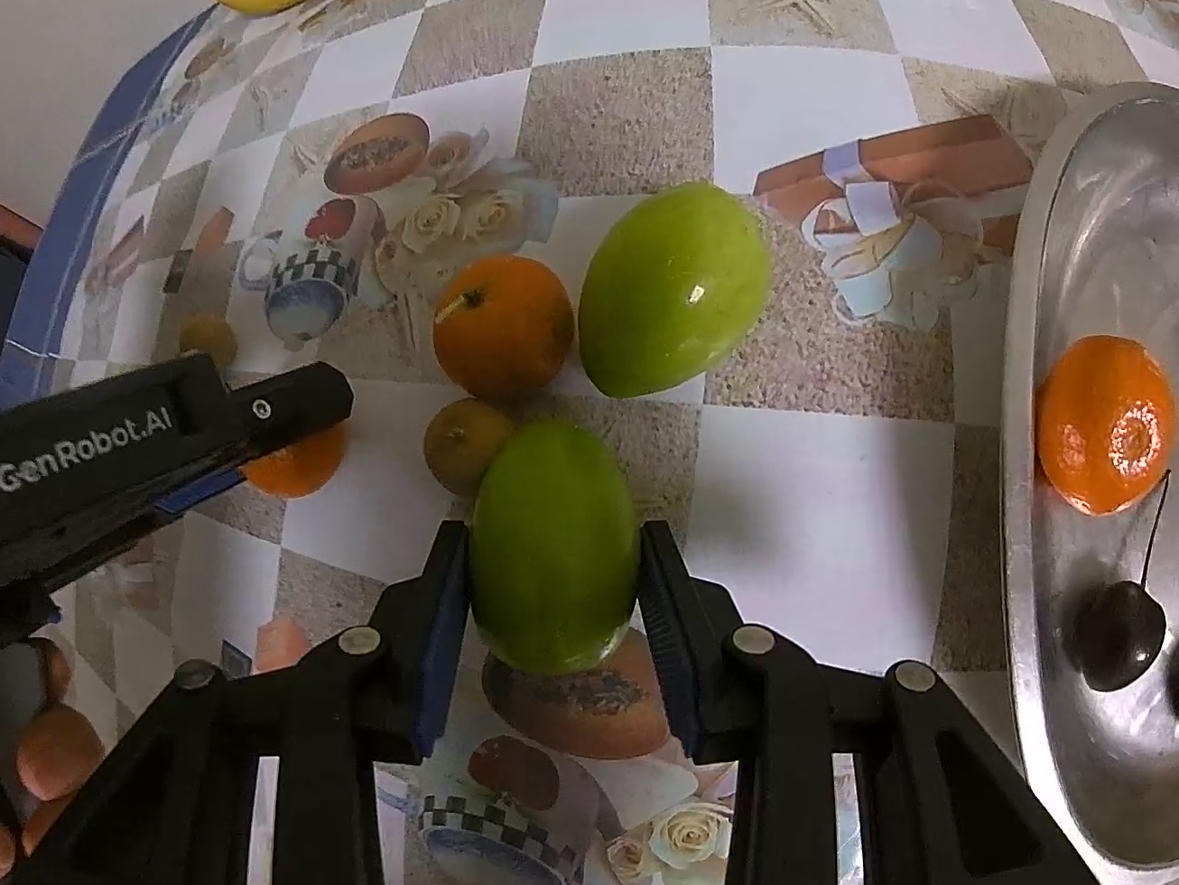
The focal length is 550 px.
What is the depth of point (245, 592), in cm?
17.6
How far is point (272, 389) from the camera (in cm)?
13.2
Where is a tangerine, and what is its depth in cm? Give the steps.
Location: (503, 334)
Edge pixels: (503, 255), (503, 396)
Span in pixels = 396 - 255 = 141 px
Physical span ~ 3.6 cm
Distance = focal length * physical span / span in pixels = 550 * 3.6 / 141 = 14.0 cm
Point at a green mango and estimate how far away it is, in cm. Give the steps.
Location: (552, 530)
Edge pixels: (469, 547), (638, 547)
Span in pixels = 638 - 469 = 169 px
Physical span ~ 3.5 cm
Distance = focal length * physical span / span in pixels = 550 * 3.5 / 169 = 11.4 cm
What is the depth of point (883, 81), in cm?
13.3
